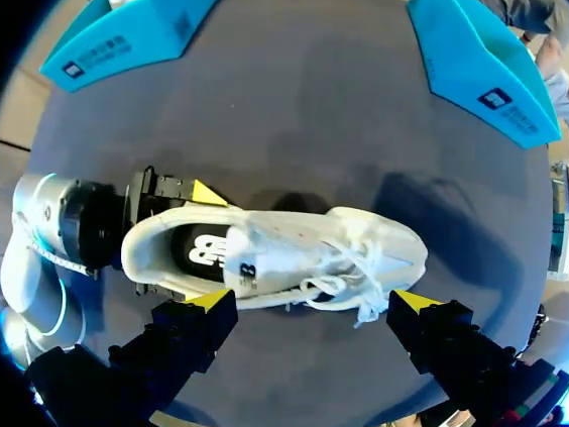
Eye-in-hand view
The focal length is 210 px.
| farther target (the shoe located at (309, 254), pixel (206, 256)) | Pixel (206, 256). |
| pixel (356, 303) camera distance | 161 millimeters. |
| camera depth of pixel (411, 378) | 237 millimeters. |
| spatial distance pixel (303, 396) to the shoe located at (309, 254) | 263 millimeters. |
| camera-to-pixel (300, 102) distance | 242 millimeters. |
